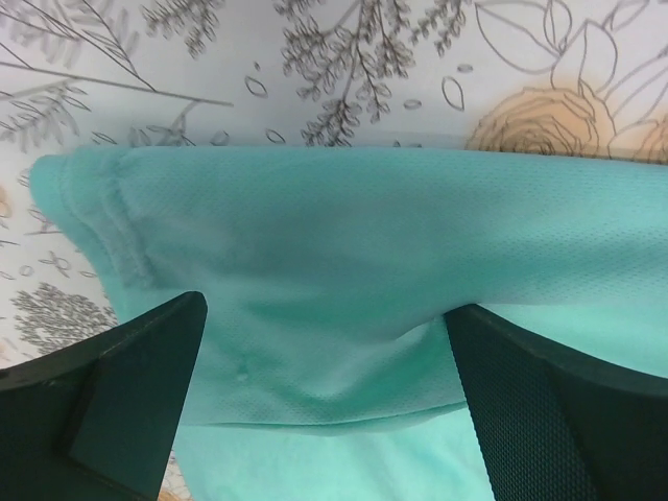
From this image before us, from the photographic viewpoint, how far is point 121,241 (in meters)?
0.14

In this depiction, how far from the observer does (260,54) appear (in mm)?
115

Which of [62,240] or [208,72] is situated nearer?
[208,72]

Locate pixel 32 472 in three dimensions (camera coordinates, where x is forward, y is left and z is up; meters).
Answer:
(0.067, 0.048, -0.036)

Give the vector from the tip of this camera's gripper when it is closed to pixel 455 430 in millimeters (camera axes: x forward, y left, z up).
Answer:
(36, -60, -62)

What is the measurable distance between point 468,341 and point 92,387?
0.10 metres

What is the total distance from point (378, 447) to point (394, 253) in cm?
11.3

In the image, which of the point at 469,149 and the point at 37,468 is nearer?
the point at 37,468

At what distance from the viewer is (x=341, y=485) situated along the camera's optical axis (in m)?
0.22

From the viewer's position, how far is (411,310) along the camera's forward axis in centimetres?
14.0

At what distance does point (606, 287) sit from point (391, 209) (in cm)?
6.9

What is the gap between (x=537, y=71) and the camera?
0.353ft

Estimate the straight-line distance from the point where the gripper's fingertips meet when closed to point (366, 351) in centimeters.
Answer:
2.5

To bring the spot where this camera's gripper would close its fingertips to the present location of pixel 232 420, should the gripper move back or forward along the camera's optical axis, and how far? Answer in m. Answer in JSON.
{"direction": "forward", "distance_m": 0.028}

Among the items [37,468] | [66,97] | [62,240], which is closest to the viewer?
[37,468]

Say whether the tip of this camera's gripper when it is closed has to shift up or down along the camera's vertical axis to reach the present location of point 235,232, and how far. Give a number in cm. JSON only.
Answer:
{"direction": "up", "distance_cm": 2.5}

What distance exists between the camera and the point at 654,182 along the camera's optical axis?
113mm

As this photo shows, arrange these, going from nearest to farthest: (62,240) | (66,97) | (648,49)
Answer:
(648,49) < (66,97) < (62,240)

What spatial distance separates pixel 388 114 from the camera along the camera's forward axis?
11.9 centimetres

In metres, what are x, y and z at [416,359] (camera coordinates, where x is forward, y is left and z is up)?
(0.153, -0.034, -0.039)

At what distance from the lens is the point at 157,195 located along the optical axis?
0.426 ft

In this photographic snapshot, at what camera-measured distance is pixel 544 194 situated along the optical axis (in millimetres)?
115

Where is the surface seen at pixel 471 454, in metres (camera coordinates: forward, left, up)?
(0.193, -0.069, -0.095)

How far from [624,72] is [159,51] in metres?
0.13

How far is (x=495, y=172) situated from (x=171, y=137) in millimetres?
100

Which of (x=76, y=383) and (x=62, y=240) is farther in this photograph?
(x=62, y=240)

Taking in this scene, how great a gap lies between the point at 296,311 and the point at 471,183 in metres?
0.07
